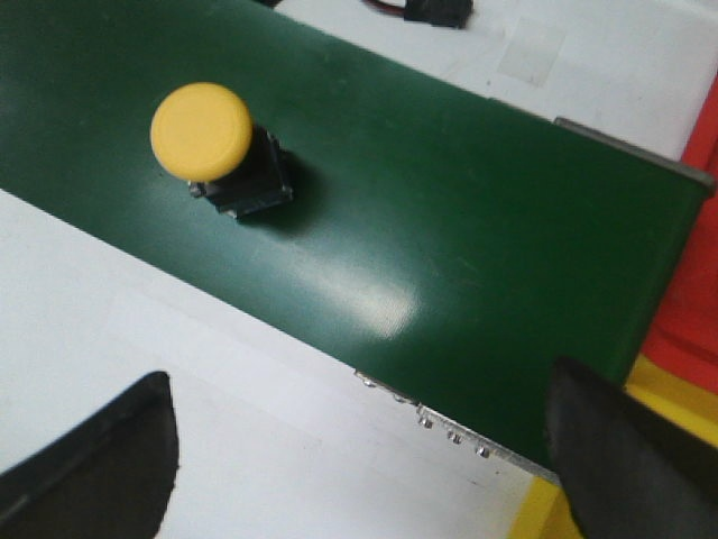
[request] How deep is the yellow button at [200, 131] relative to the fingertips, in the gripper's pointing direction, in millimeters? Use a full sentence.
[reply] The approach-axis offset between the TCP and the yellow button at [200, 131] is 109 mm.
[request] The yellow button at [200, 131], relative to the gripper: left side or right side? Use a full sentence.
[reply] In the photo, the yellow button at [200, 131] is found to the left of the gripper.
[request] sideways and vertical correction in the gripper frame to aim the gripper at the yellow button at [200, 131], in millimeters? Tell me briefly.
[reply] Go 61 mm left and 42 mm up.
